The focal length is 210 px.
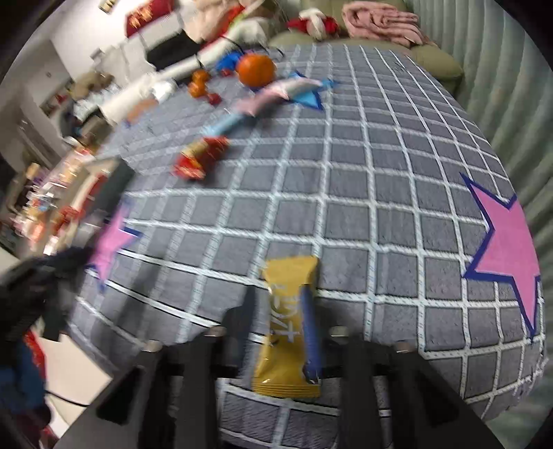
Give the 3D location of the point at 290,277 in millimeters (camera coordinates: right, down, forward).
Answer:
(8, 27, 138)

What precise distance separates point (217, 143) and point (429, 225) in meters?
0.221

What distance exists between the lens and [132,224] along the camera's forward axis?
206 millimetres

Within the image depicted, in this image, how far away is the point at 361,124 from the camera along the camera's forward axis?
0.694ft

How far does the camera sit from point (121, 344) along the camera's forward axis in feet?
0.450

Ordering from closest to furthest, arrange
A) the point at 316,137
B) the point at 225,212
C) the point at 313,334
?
1. the point at 313,334
2. the point at 225,212
3. the point at 316,137

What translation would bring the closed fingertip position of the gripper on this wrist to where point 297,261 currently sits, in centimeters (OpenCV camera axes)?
(1.2, -1.9, 1.7)

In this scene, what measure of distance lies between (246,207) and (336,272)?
0.094 m

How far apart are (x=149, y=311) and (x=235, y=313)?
11.3cm

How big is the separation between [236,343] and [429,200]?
0.187 meters

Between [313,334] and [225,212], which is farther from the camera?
[225,212]

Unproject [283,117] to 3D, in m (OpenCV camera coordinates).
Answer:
(0.006, -0.149, 0.239)

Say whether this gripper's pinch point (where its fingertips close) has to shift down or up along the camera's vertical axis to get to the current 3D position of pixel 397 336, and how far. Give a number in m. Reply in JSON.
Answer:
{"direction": "down", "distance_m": 0.030}

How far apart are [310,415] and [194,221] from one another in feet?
0.603

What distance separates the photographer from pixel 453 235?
13.7 centimetres

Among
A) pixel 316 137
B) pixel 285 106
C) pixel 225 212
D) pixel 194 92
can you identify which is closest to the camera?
pixel 225 212

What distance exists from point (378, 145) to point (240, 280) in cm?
18.8

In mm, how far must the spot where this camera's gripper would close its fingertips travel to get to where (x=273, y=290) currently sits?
6

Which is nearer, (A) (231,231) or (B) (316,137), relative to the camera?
(A) (231,231)

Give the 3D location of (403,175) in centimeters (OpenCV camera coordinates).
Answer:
(11.7, -5.7, 17.1)

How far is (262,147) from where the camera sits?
8.53 inches

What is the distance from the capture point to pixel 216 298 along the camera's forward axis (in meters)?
0.150

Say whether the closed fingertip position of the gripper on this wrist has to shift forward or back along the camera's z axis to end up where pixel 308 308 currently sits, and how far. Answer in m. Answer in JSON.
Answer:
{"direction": "back", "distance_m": 0.030}

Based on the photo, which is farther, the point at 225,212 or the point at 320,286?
the point at 225,212

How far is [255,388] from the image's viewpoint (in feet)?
0.341

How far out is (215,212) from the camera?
188mm

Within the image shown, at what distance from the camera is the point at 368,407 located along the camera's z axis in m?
0.041
